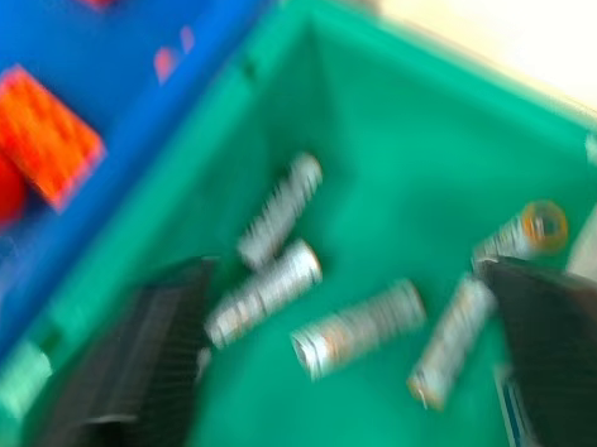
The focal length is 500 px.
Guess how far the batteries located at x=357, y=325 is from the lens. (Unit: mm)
186 mm
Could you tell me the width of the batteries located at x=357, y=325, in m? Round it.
0.02 m
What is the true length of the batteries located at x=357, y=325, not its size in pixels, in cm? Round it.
5 cm
